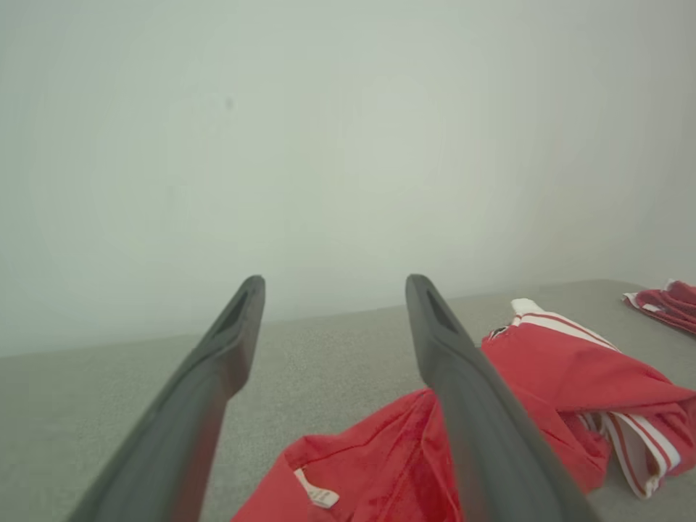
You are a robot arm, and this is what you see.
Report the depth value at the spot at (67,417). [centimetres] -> It's 24.2 cm away.
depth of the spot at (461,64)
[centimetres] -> Its depth is about 54.4 cm.
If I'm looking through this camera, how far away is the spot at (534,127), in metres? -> It's roughly 0.628 m from the lens.
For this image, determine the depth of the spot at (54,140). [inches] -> 15.6 in.
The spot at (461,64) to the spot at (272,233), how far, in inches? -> Somewhere around 15.2 in.
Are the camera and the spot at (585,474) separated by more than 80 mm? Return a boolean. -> True
